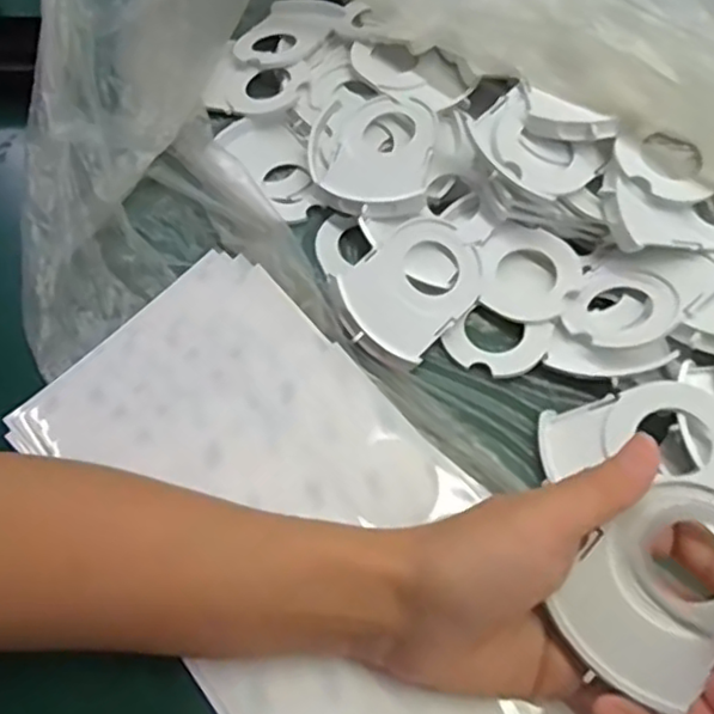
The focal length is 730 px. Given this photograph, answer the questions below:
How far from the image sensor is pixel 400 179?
0.391m

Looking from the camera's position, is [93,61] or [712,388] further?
[93,61]

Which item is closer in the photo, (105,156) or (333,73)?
(105,156)

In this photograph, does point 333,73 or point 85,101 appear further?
point 333,73

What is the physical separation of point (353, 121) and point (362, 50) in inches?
2.25

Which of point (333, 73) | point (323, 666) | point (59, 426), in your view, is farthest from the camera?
point (333, 73)

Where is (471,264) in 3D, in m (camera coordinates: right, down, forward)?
(0.059, -0.049, 0.386)

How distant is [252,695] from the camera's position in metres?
0.304

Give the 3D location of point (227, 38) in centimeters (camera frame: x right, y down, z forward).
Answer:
(-8.5, -21.1, 45.8)

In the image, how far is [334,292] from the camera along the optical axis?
0.370 meters

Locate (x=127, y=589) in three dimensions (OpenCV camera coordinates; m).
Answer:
(-0.085, 0.084, 0.272)

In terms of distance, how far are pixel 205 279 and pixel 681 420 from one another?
23.7 centimetres

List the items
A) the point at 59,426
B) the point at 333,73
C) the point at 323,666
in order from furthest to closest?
the point at 333,73
the point at 59,426
the point at 323,666

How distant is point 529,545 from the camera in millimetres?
268

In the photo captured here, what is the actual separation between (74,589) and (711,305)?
30.2 centimetres

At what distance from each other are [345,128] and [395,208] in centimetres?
6.5

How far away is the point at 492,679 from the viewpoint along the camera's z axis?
0.301m

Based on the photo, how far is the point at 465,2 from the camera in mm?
405

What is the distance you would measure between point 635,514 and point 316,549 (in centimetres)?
11.7

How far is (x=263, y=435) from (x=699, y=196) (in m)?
0.241

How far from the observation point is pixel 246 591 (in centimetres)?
28.0

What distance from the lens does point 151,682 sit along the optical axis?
30.3cm

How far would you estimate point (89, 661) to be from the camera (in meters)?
0.298
